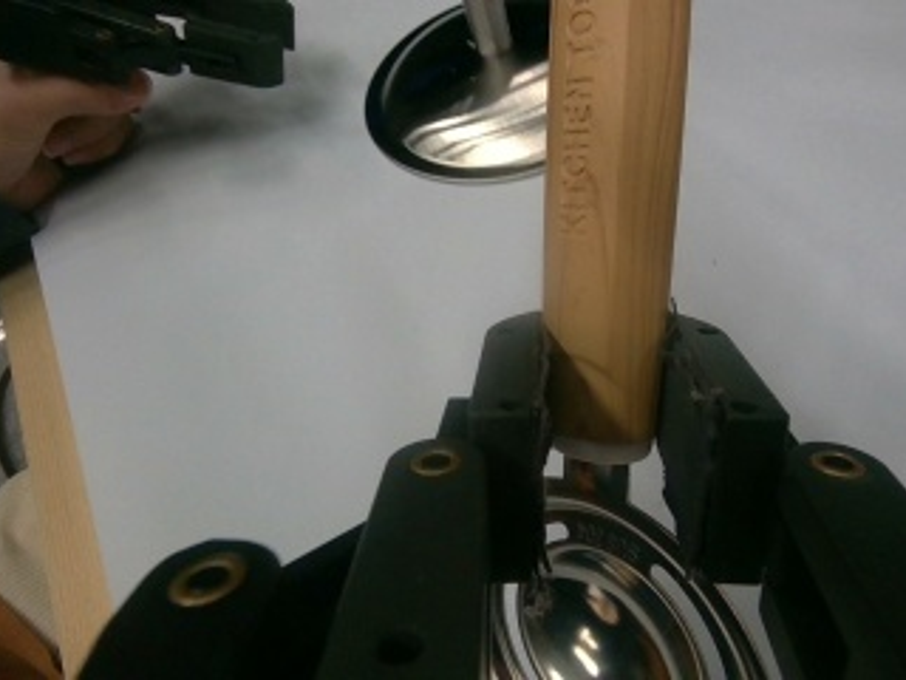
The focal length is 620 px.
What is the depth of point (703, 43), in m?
0.305
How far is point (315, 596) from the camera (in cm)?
6.5
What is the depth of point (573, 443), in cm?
10.1
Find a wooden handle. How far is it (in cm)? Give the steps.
Location: (618, 38)
Edges: (548, 225), (672, 232)
Apparent size = √((672 − 548)² + (232 − 225)²) = 124 px
Physical size ≈ 1.9 cm
Distance from the camera = focal length × physical size ÷ apparent size = 620 × 1.9 ÷ 124 = 9.5 cm
